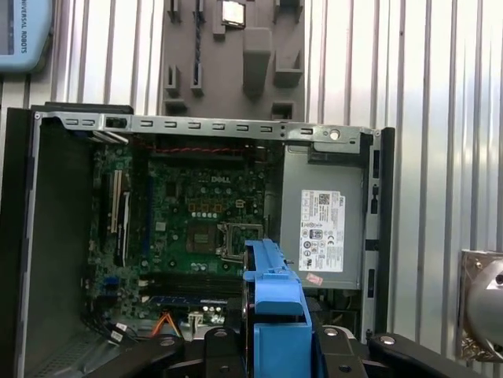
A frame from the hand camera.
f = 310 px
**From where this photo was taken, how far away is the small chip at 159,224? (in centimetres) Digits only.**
43.7

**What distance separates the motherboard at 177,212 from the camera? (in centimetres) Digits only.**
43.8

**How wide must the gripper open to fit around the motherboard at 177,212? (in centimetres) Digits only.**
24.0

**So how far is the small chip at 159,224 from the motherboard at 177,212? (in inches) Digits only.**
1.2

